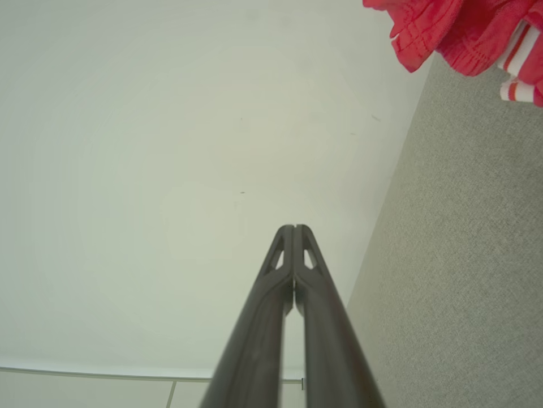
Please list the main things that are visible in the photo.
Gripper, red fabric, white surface, grey surface
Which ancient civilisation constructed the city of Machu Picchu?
The Inca civilisation
Which is nearer to the camera, would you say: the point at (83, 171) or the point at (35, 52)?
the point at (35, 52)
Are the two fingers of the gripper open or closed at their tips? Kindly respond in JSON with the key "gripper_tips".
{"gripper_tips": "closed"}
Could you estimate how much farther the point at (172, 389) is from the camera than the point at (406, 343)?
about 28.5 inches
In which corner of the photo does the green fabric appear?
The fabric is red, in the top right corner.
Estimate the real-world distance between the point at (352, 156) and the red garment seen at (508, 33).
about 15.5 inches
Work out how far the red garment seen at (508, 33) is from the camera's viewpoint.
about 5.0 inches
